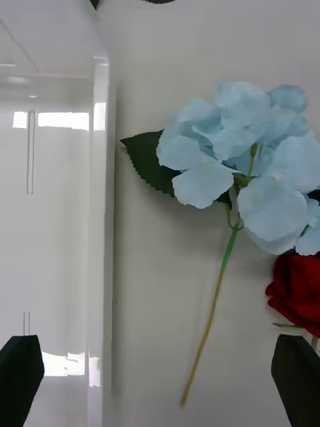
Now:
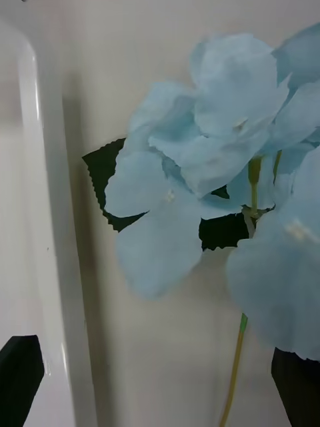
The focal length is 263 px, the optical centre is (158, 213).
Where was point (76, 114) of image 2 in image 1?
[117, 109]
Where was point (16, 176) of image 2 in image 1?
[60, 147]
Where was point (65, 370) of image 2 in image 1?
[101, 291]
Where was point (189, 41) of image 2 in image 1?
[202, 77]
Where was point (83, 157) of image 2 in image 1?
[120, 140]
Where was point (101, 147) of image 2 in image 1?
[135, 135]
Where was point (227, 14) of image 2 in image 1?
[228, 66]
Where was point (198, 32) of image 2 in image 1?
[209, 73]
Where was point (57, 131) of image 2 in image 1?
[113, 117]
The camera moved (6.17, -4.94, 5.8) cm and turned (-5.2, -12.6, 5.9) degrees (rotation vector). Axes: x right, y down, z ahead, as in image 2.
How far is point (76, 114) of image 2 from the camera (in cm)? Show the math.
Same point in image 1: (117, 109)
Lens distortion: small
Corrected for the turn = (117, 109) rotated by (5.2, 12.6, -5.9) degrees = (163, 84)
Shift in x = 163 - 76 = 87 px
Pixels from centre = 163 - 158 = 5 px
Depth = (focal length · move right - pixels from centre · move ahead) / shift = (263 · 6.17 - 5 · 5.8) / 87 = (1622.71 - 29) / 87 = 1593.71 / 87 = 18.3 cm
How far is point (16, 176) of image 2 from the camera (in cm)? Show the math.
Same point in image 1: (60, 147)
Lens distortion: small
Corrected for the turn = (60, 147) rotated by (5.2, 12.6, -5.9) degrees = (113, 133)
Shift in x = 113 - 16 = 97 px
Pixels from centre = 113 - 158 = -45 px
Depth = (focal length · move right - pixels from centre · move ahead) / shift = (263 · 6.17 - (-45) · 5.8) / 97 = (1622.71 - (-261)) / 97 = 1883.71 / 97 = 19.4 cm
